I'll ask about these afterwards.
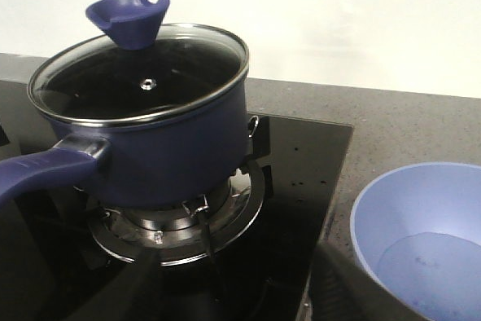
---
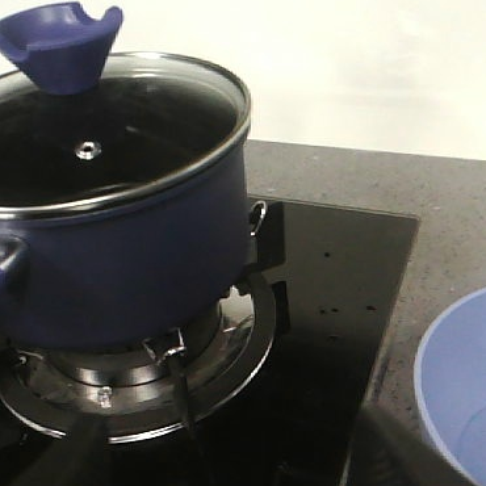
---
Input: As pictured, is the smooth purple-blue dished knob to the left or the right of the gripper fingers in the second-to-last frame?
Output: left
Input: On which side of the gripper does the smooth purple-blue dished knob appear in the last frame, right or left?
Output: left
